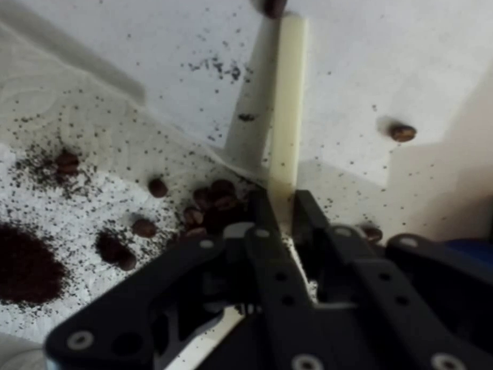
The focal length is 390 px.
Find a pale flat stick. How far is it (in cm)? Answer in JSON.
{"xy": [288, 102], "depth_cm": 15.6}
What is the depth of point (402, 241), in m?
0.120
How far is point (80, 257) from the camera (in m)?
0.186
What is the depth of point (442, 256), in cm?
11.3
